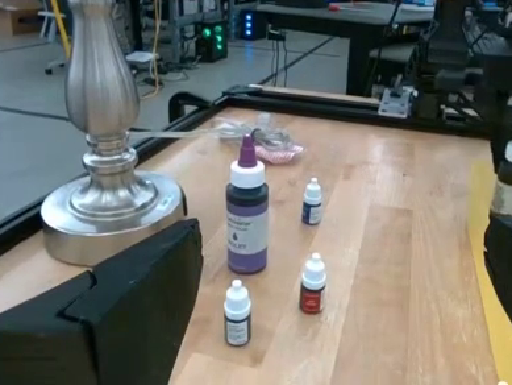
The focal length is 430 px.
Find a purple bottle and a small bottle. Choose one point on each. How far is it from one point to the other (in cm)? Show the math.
Purple bottle: at (246, 187), depth ≈ 33.1 cm
Small bottle: at (237, 301), depth ≈ 28.2 cm
Difference in the image plane ≈ 7.1 cm
Depth difference = 33.1 − 28.2 = 4.9 cm
Total distance = √(difference in the image plane² + depth difference²) = √(7.1² + 4.9²) = 8.6 cm
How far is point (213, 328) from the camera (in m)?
0.30
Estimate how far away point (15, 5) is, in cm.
466.5
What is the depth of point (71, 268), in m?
0.35
